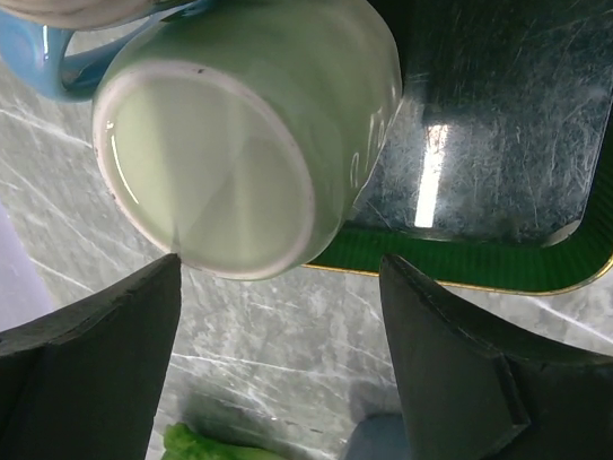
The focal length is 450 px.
Which way, left or right, should the handle be pushed, as seen from the camera, to bring it to the middle of the picture?
right
If this photo were mirrored horizontally, which would appear on the left, the handle or the mug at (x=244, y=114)?
the mug
Would the horizontal pixel coordinate of the centre be larger than that of the dark tray at (x=505, y=185)?
no
